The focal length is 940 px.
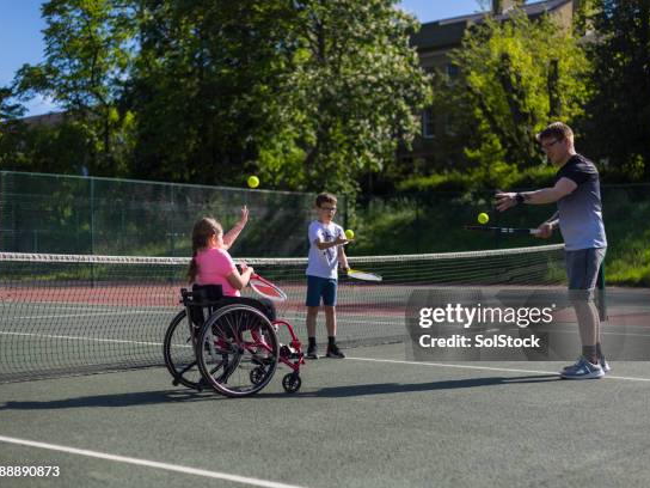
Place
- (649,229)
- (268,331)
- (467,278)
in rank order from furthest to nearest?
(649,229)
(467,278)
(268,331)

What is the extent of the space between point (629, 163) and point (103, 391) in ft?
91.3

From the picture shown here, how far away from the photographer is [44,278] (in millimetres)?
19623

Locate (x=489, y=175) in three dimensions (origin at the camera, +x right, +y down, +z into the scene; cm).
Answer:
(741, -310, 4208)

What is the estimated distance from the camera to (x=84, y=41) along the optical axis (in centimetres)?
4434

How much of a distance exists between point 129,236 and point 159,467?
59.6 ft

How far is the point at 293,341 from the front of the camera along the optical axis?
23.7ft

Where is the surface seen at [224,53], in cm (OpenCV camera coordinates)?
(-336, -634, 3116)

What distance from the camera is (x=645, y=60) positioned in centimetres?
3061

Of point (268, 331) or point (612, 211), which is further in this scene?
point (612, 211)

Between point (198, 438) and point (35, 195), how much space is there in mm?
16453

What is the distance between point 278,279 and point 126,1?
2523 centimetres

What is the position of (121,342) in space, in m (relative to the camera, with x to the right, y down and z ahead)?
(-2.35, 1.14, 10.82)

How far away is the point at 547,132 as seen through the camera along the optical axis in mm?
7972

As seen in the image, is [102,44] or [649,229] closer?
[649,229]

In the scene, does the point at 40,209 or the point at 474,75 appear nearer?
the point at 40,209

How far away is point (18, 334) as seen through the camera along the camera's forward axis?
39.3ft

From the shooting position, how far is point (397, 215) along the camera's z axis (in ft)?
104

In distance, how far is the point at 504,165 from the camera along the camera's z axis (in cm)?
4225

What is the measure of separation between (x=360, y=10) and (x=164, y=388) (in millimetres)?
24319

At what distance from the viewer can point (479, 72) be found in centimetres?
4692

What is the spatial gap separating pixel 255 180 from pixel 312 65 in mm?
23100

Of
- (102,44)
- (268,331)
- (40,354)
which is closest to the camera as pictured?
(268,331)
